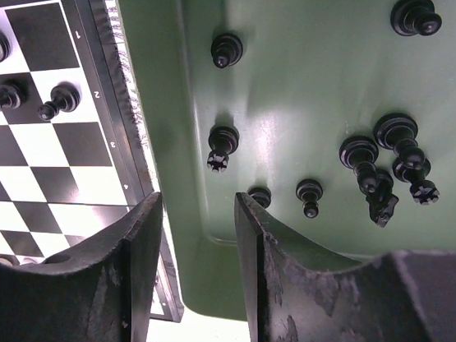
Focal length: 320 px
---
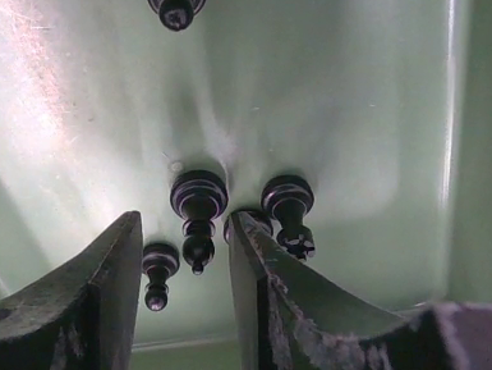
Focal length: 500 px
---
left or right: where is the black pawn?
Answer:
Left.
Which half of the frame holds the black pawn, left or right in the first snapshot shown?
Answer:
Left.
